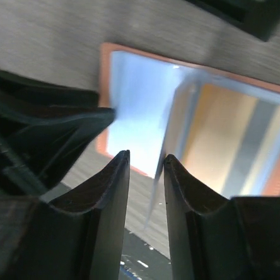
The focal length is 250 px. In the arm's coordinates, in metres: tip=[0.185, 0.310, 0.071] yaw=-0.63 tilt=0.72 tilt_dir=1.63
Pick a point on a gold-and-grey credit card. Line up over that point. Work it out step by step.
Gold-and-grey credit card: pixel (231, 134)
Going straight down, the gripper lands at: (170, 139)
Offset right in the image ≈ 0.041 m
Offset up in the image ≈ 0.007 m
Image right, in the arm's axes = (cos(yaw), sin(yaw)) = (cos(-0.63), sin(-0.63)) = (0.808, -0.589)
Image up, in the arm's axes = (-sin(yaw), cos(yaw)) = (0.589, 0.808)
Move = offset right * image right + offset up * image up = 0.041 * (0.808, -0.589) + 0.007 * (0.589, 0.808) = (0.037, -0.018) m
New position = tip + move = (0.185, 0.310) + (0.037, -0.018) = (0.222, 0.292) m
Distance to move = sqrt(0.037^2 + (-0.018)^2) = 0.041 m
Lined up to begin with (within 0.02 m)? 0.041 >= 0.02, so no
